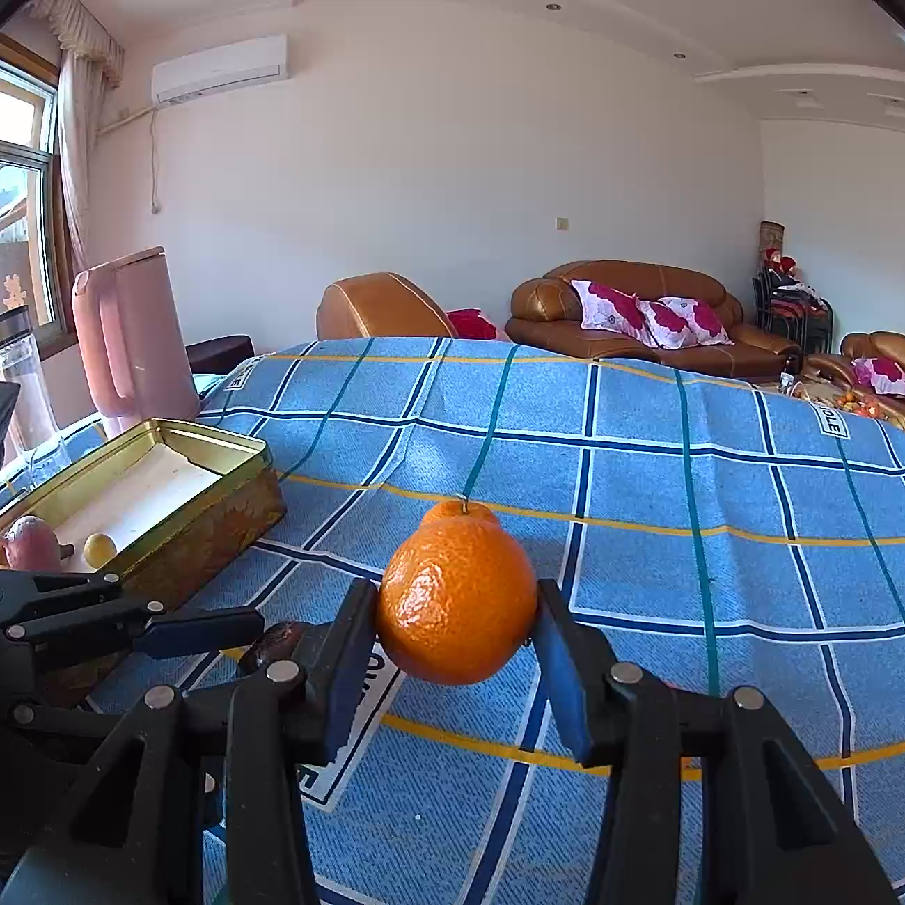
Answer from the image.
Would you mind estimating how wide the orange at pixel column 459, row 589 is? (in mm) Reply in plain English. The physical width of the orange at pixel column 459, row 589 comes out to 43 mm.
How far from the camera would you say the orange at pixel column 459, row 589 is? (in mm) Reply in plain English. Looking through the camera, the orange at pixel column 459, row 589 is about 97 mm away.
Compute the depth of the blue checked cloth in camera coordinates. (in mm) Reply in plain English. Measured from the camera, the blue checked cloth is 225 mm away.
